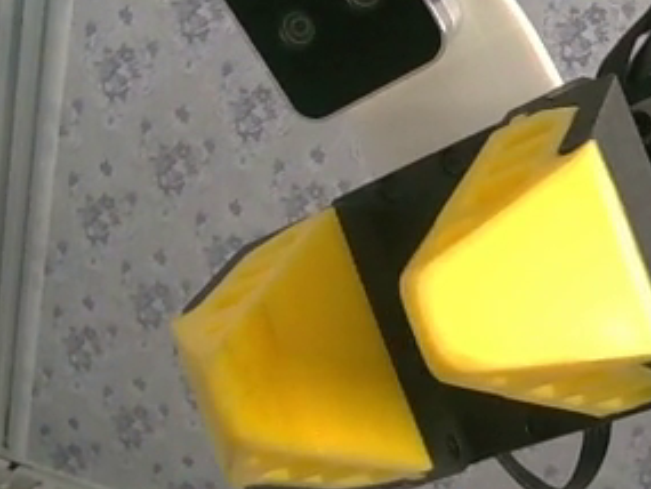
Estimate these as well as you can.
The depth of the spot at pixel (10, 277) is 32.6 inches.
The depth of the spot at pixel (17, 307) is 33.2 inches.
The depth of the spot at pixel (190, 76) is 29.1 inches.
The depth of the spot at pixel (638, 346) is 4.8 inches.
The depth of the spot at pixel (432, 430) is 7.4 inches.
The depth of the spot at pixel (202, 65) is 28.9 inches.
